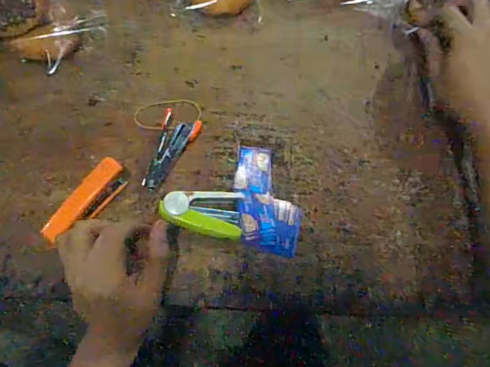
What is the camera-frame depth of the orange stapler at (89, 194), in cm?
43.0
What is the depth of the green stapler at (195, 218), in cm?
44.0
